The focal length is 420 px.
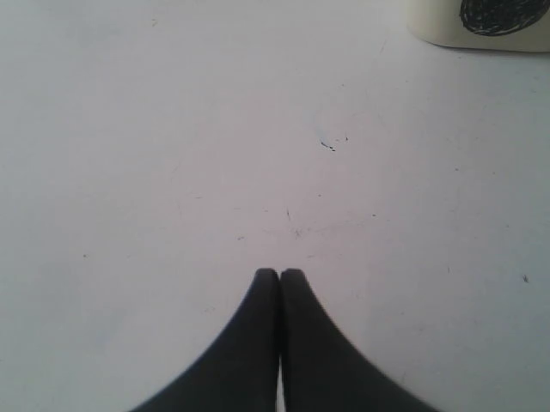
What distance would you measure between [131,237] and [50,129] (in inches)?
5.49

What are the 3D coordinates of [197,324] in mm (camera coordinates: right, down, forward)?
(-40, 73, 225)

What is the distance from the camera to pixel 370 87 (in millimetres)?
359

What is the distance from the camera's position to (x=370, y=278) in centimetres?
23.9

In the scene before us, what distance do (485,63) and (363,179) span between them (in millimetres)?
183

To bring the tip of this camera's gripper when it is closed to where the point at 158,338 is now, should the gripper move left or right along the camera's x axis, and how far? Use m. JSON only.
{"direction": "left", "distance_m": 0.061}

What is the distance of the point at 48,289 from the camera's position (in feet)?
0.798

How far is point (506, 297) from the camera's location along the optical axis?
22.9 centimetres

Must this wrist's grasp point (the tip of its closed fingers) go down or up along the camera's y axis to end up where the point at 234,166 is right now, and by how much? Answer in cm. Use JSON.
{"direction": "up", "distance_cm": 4.7}

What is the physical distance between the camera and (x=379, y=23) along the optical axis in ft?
1.401

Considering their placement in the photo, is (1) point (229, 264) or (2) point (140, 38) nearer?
(1) point (229, 264)

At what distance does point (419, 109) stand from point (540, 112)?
91mm

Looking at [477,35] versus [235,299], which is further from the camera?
[477,35]

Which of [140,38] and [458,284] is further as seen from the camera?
[140,38]

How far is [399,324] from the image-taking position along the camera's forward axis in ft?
0.724

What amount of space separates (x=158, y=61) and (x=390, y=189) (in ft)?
0.827

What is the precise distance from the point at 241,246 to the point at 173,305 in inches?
2.04

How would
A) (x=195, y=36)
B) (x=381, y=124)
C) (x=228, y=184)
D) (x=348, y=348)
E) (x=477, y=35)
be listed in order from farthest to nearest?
(x=195, y=36) → (x=477, y=35) → (x=381, y=124) → (x=228, y=184) → (x=348, y=348)

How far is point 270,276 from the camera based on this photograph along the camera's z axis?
11.2cm

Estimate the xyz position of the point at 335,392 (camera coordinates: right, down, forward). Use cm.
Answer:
(0.9, 3.0, 6.3)

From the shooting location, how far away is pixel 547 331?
21.6 cm

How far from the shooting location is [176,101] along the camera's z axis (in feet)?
1.174

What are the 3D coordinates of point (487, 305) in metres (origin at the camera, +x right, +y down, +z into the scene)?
(0.114, 0.063, 0.227)

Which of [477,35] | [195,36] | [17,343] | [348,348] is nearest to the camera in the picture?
[348,348]

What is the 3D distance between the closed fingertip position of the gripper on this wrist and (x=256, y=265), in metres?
0.129

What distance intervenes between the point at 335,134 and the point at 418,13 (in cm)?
16.1

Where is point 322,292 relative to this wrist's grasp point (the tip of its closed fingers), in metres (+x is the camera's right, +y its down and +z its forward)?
(0.026, 0.027, 0.115)
